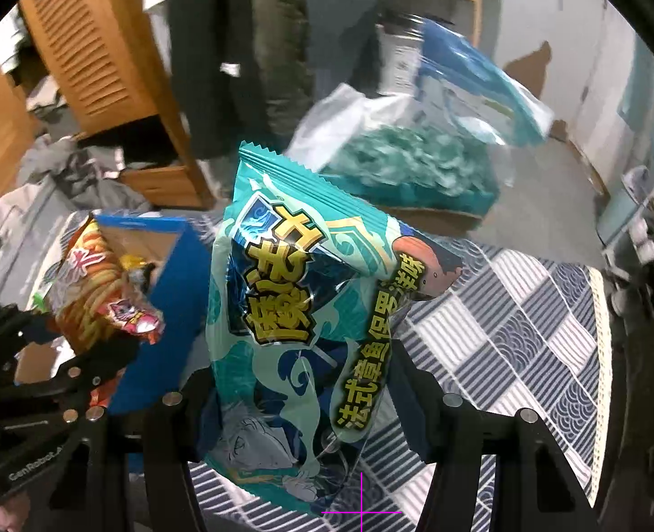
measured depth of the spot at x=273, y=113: 17.6 in
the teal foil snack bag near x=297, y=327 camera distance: 3.7 in
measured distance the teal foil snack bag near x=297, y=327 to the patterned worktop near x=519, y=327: 14.0 in
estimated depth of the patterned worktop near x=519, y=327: 12.2 in
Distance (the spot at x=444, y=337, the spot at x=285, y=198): 11.7 in
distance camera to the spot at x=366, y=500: 8.5 in
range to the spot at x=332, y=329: 3.8 in
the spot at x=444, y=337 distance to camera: 12.5 in
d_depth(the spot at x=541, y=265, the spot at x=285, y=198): 9.1 in
